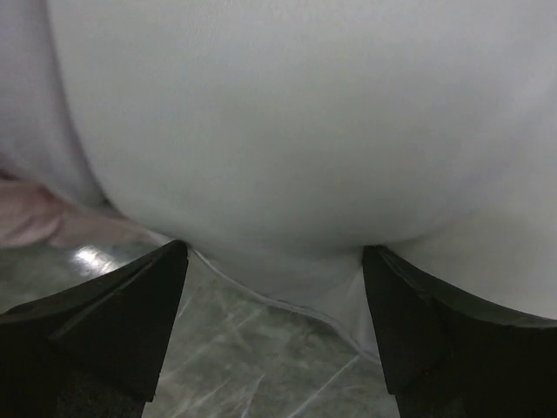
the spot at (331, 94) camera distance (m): 0.099
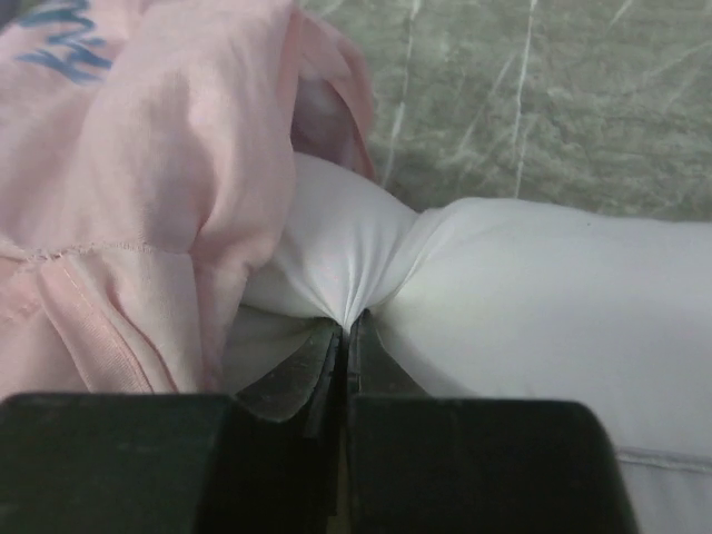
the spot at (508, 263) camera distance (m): 0.148
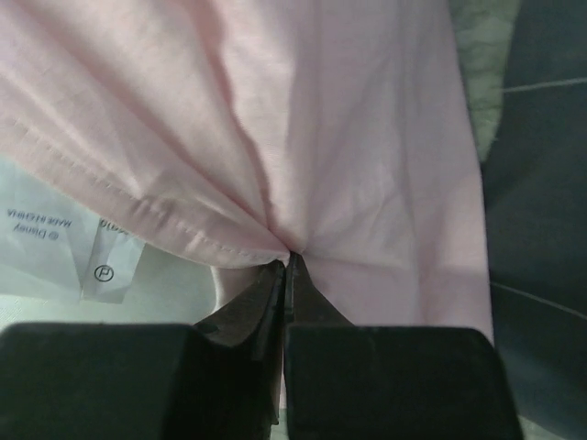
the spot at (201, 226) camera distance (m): 0.160
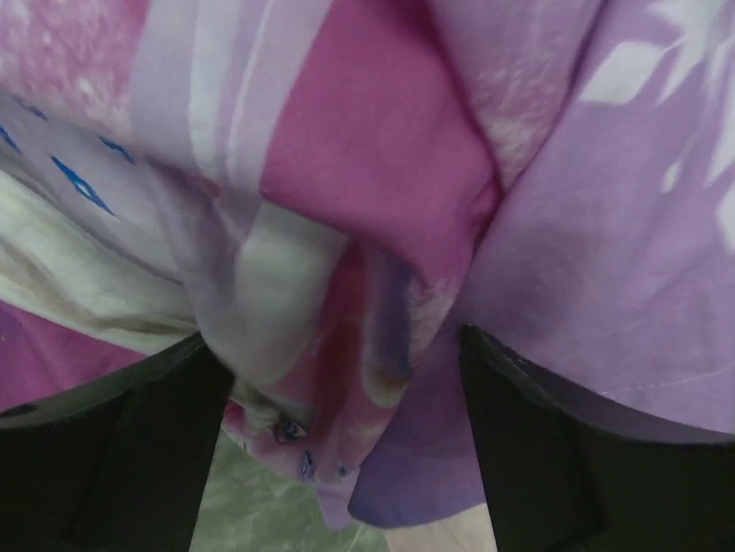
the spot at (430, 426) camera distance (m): 0.160
